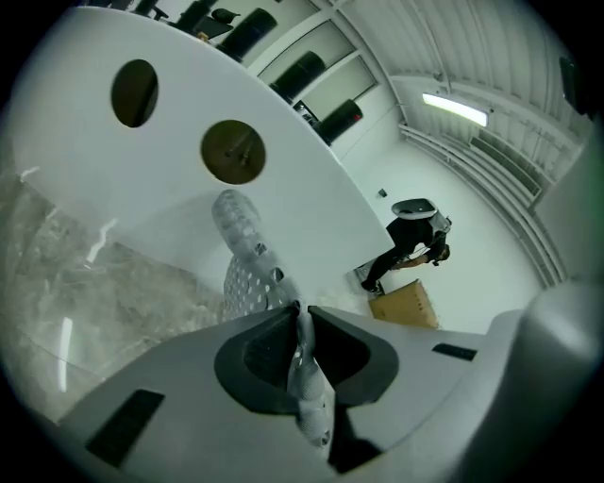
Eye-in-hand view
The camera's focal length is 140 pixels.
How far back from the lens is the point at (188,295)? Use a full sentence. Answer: Seen from the camera, the point at (188,295) lies at a depth of 38.8 centimeters.
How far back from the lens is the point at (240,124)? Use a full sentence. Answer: Seen from the camera, the point at (240,124) lies at a depth of 16.5 centimeters.
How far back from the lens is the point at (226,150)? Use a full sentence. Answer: Seen from the camera, the point at (226,150) lies at a depth of 19.0 centimeters.
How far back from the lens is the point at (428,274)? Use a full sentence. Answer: Seen from the camera, the point at (428,274) lies at a depth of 179.9 centimeters.
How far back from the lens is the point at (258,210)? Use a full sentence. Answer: Seen from the camera, the point at (258,210) lies at a depth of 29.4 centimeters.
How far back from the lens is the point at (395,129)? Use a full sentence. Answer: Seen from the camera, the point at (395,129) lies at a depth of 267.6 centimeters.
